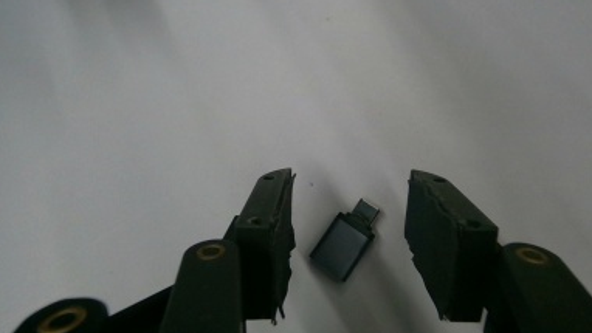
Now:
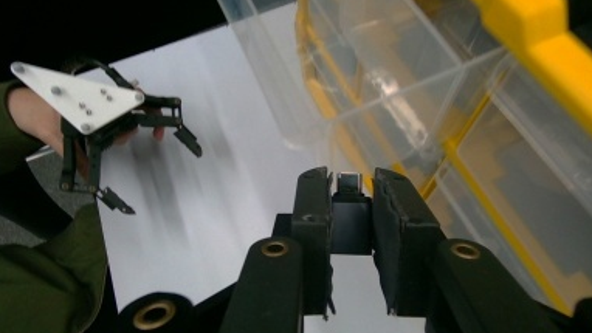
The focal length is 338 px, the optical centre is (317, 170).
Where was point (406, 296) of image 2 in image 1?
on the gripper
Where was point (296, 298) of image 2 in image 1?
on the gripper
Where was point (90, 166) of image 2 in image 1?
out of view
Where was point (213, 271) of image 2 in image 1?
[233, 150]
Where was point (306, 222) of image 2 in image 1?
on the gripper
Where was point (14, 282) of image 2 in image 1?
out of view
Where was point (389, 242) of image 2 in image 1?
on the gripper
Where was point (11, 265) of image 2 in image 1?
out of view
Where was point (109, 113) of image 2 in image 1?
out of view
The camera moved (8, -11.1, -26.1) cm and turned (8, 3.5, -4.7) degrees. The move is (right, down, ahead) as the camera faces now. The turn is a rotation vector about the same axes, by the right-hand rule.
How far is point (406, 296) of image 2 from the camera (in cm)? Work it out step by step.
Match in image 1: it moves with the camera, so can't triangulate
Depth ≈ 7.4 cm
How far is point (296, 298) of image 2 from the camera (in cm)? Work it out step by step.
Match in image 1: it moves with the camera, so can't triangulate
Depth ≈ 5.6 cm
